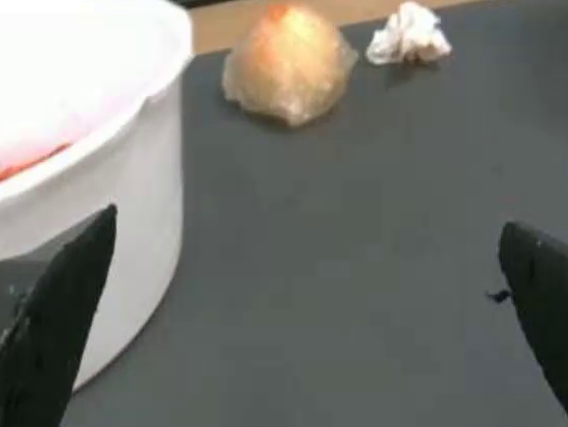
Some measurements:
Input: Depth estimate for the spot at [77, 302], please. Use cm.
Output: around 10.4 centimeters
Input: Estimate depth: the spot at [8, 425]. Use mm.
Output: around 80 millimeters
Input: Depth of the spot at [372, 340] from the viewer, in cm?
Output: around 22.8 centimeters
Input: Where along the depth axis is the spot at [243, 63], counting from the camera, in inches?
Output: around 14.6 inches
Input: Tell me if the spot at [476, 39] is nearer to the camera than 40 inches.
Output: yes
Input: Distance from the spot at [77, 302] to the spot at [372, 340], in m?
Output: around 0.153 meters
